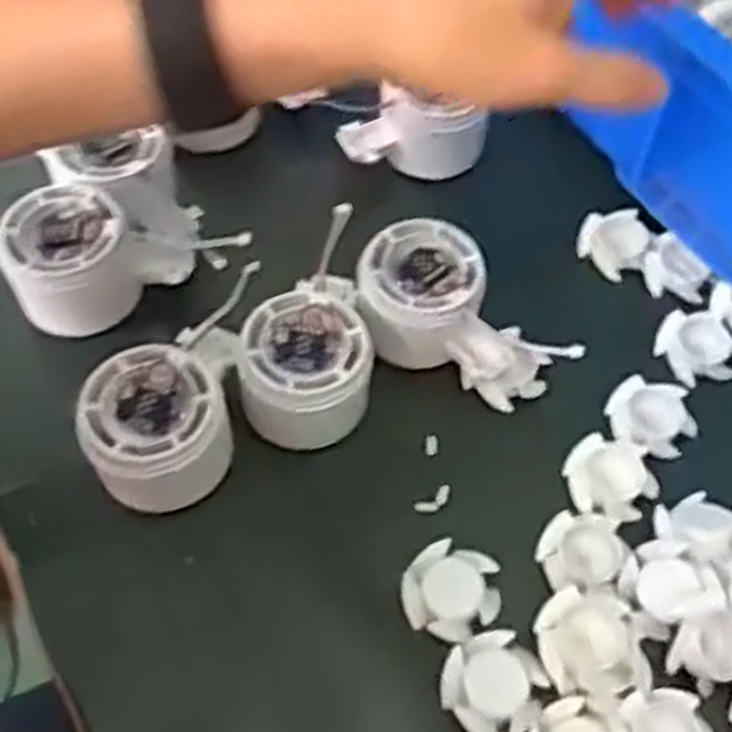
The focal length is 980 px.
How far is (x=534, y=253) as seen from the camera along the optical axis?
26.28 inches

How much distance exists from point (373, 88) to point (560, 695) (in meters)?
0.309

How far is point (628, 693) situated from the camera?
0.398 meters

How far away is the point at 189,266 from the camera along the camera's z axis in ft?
1.593

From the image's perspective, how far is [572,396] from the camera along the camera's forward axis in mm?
479

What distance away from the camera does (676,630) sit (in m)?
0.406

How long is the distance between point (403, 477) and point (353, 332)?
72 mm

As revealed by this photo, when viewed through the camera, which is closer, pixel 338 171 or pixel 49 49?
pixel 49 49

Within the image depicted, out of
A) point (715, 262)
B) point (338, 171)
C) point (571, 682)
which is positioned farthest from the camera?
point (338, 171)

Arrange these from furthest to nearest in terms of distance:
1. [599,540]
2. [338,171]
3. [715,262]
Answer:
[338,171]
[715,262]
[599,540]

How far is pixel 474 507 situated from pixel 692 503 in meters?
0.100

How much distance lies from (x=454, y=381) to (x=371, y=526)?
0.085m

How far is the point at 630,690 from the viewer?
15.70 inches

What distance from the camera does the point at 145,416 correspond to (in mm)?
412

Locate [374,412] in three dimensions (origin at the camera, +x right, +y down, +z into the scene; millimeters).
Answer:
(4, 22, 466)

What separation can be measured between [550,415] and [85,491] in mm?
218

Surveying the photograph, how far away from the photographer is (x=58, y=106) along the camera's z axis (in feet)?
1.063

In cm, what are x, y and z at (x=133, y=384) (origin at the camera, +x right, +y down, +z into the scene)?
(-9.7, 0.8, 41.8)

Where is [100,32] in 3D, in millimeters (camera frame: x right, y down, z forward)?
(-83, -104, 307)

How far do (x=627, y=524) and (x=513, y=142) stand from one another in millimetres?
270

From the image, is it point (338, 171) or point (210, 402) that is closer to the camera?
point (210, 402)

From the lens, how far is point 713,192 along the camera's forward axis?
489 mm

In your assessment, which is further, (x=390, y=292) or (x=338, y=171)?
(x=338, y=171)
